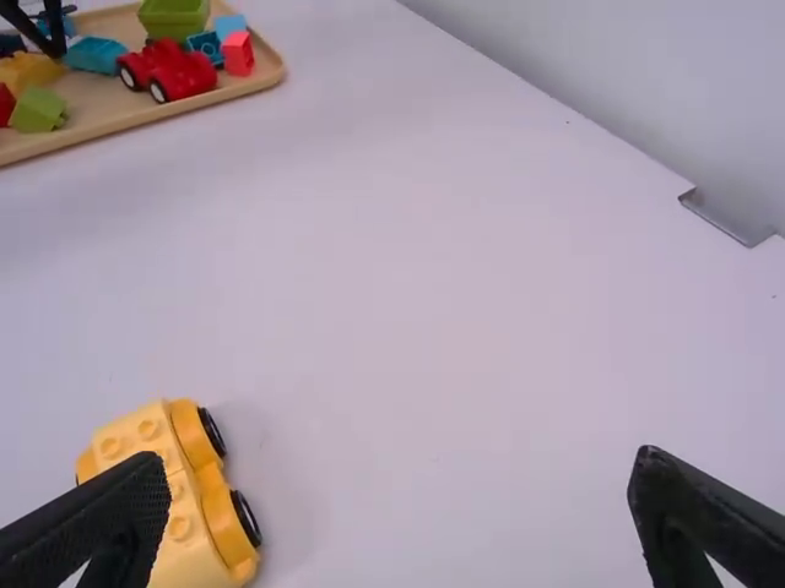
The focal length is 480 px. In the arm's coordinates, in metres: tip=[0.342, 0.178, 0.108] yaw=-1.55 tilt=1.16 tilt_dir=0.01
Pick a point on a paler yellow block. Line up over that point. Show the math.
Paler yellow block: at (211, 542)
Spot straight below the gripper: below the picture
Error right in the picture ≈ -0.074 m
Error up in the picture ≈ 0.016 m
Picture right, in the arm's axes = (cos(yaw), sin(yaw)) = (cos(-1.55), sin(-1.55)) = (0.021, -1.000)
Picture up, in the arm's axes = (-sin(yaw), cos(yaw)) = (1.000, 0.021)
Move = error right · picture right + error up · picture up = -0.074 · (0.021, -1.000) + 0.016 · (1.000, 0.021) = (0.014, 0.074) m
New position = tip + move = (0.342, 0.178) + (0.014, 0.074) = (0.356, 0.252) m
Length of the move = √(0.014² + 0.074²) = 0.075 m
Lined up already (within 0.02 m)? 0.075 ≥ 0.02, so no
